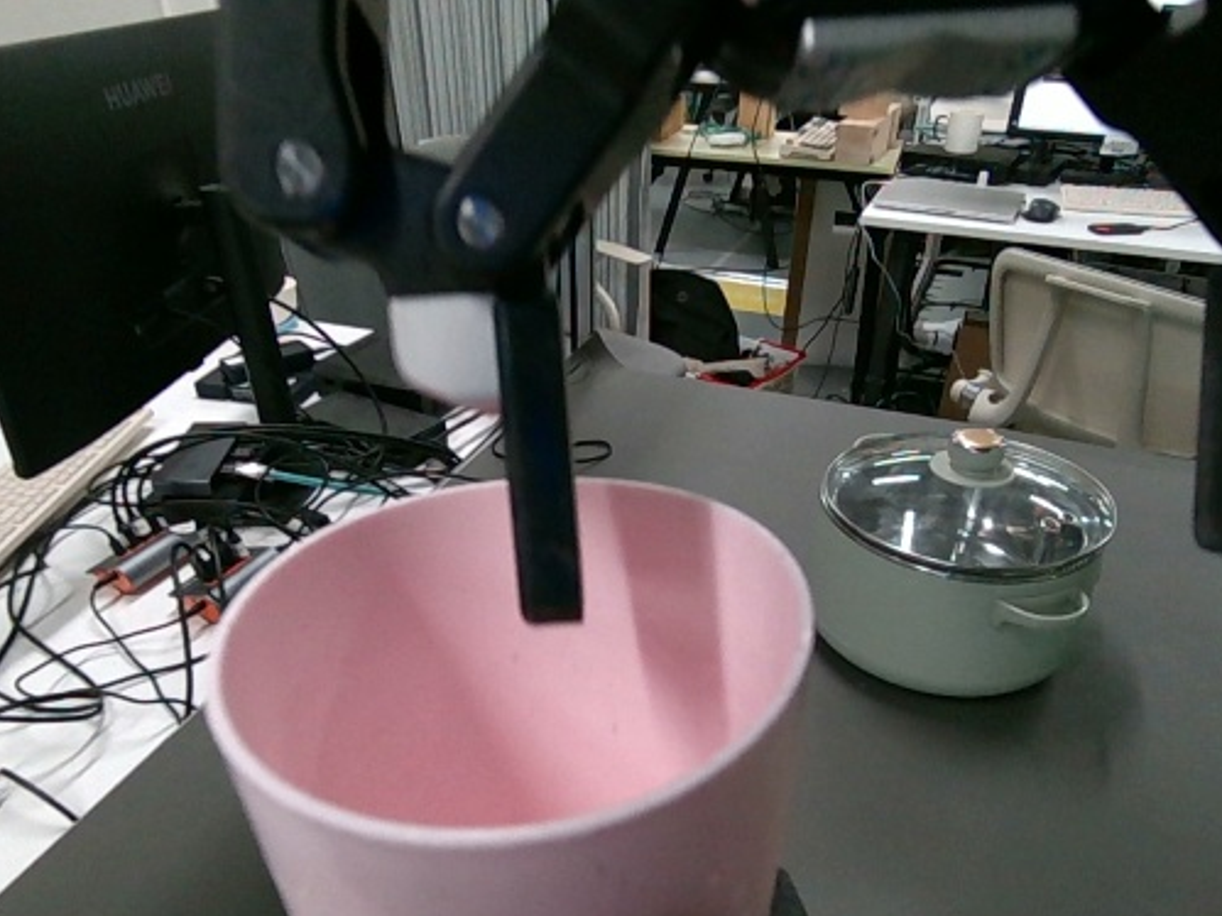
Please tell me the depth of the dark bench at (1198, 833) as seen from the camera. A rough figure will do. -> It's 693 millimeters away.
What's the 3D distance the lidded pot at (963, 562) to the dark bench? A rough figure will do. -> It comes to 261 millimeters.
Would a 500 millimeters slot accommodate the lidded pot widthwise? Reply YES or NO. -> YES
